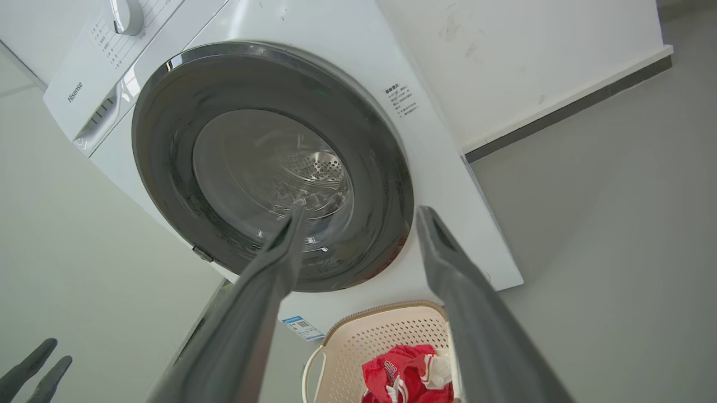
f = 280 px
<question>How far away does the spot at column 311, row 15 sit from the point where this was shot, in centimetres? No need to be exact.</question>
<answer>I'd say 34 centimetres.</answer>
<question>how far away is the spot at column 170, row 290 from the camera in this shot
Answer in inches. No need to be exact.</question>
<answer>The spot at column 170, row 290 sits about 48 inches away.</answer>
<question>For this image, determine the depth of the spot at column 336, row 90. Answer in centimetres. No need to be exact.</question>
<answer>Roughly 33 centimetres from the viewpoint.</answer>
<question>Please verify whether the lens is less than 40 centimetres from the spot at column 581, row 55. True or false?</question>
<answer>False</answer>
